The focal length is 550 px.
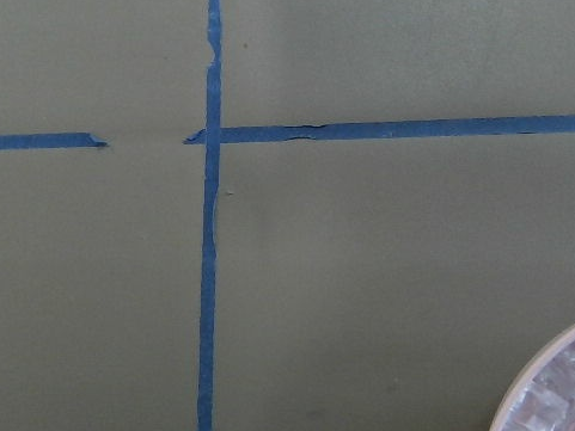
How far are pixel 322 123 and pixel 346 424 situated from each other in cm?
18.4

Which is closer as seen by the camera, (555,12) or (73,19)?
(555,12)

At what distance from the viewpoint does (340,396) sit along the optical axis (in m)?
0.330

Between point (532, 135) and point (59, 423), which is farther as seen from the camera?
point (59, 423)

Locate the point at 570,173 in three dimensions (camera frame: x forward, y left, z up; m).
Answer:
(0.309, -0.162, 0.024)

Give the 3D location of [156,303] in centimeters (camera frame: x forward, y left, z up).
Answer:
(36.1, 8.4, -5.7)

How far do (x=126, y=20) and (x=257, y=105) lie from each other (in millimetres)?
111

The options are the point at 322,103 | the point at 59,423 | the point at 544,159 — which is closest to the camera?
the point at 544,159

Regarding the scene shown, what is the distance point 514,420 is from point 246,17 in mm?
282

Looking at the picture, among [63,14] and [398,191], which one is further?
[63,14]

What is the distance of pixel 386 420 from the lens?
323 millimetres

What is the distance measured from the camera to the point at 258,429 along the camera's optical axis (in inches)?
13.38

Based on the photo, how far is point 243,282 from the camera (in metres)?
0.348

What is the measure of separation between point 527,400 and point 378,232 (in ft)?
0.404

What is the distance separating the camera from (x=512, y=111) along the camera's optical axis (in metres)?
0.319

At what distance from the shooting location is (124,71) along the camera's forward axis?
0.376m

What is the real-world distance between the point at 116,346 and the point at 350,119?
0.688ft

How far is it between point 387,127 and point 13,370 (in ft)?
0.969

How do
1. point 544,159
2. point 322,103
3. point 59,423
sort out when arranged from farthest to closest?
point 59,423, point 322,103, point 544,159

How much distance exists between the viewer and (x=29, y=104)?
15.39 inches

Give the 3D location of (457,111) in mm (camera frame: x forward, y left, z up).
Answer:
(326, -101, 62)

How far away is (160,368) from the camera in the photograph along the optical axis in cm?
35.7

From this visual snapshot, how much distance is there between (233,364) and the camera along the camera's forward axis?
34.6 cm
